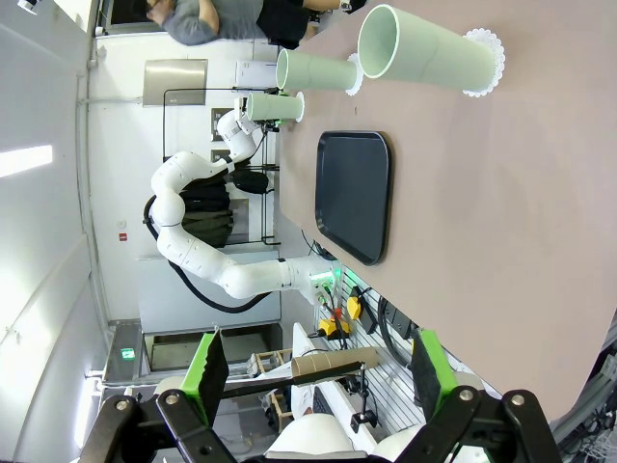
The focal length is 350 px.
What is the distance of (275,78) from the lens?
13.241ft

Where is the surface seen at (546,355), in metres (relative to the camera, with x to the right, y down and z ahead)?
(0.273, 0.132, 0.322)

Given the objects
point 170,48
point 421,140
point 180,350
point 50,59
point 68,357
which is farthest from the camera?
point 180,350

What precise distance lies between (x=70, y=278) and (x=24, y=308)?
1.092 meters

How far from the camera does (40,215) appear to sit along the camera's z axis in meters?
2.416

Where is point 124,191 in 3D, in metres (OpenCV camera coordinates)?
(-2.329, -0.625, 3.934)

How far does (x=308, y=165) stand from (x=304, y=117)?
152 mm

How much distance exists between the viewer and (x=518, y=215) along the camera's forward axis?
1.180 ft

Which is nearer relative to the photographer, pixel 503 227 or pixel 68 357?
pixel 503 227

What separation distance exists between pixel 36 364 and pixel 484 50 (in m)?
3.050

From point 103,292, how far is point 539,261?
16.494 feet

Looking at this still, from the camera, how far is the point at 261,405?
11.359 ft

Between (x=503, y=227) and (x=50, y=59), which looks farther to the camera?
(x=50, y=59)

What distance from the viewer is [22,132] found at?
1939mm

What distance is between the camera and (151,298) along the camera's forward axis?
428.1cm

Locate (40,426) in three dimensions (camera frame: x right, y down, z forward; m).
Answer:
(-2.073, 1.427, 1.797)

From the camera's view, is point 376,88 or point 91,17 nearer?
point 376,88

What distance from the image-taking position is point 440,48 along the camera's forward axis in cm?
31.4

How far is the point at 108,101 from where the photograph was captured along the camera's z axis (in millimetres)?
3494

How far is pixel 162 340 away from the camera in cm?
512.3

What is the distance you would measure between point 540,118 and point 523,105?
0.097 feet

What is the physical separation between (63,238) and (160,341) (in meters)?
2.697

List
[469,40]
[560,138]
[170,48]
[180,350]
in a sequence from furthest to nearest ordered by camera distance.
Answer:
[180,350], [170,48], [469,40], [560,138]
